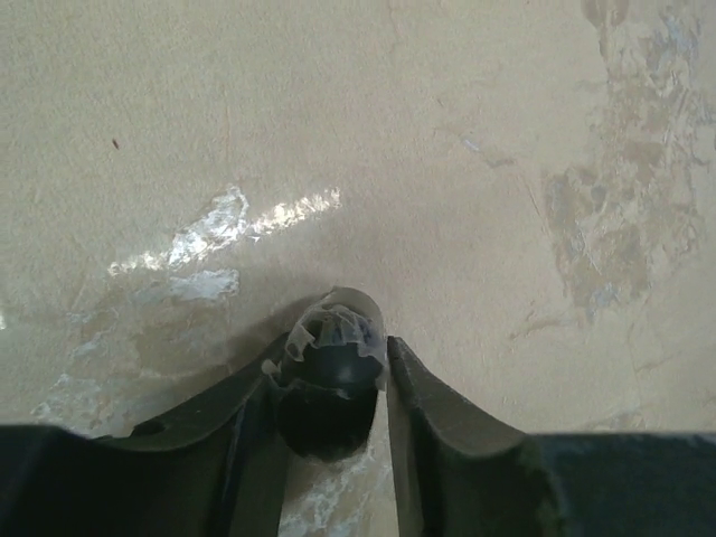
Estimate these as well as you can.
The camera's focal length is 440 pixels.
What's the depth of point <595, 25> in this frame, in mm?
It's roughly 241 millimetres from the lens.
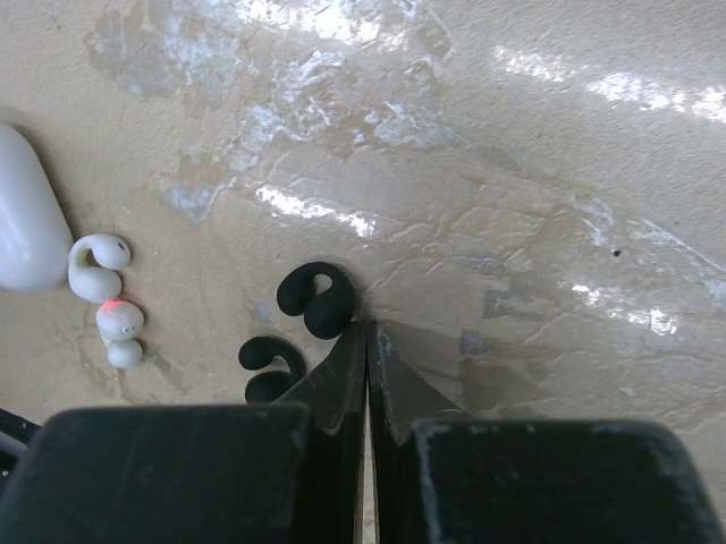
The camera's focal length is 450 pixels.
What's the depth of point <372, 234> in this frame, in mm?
It's roughly 142 millimetres from the lens.
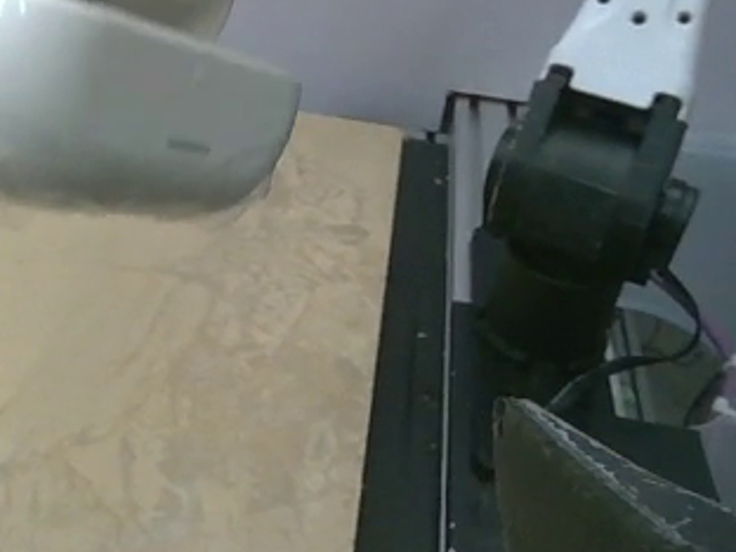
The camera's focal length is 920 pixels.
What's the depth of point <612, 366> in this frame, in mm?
It's roughly 495 millimetres from the lens.
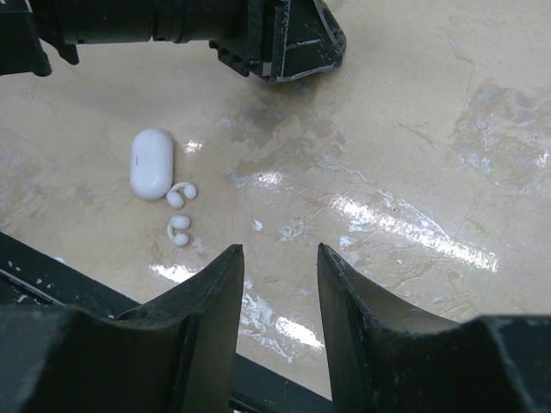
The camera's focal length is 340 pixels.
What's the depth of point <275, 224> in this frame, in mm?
It's roughly 298 millimetres from the lens.
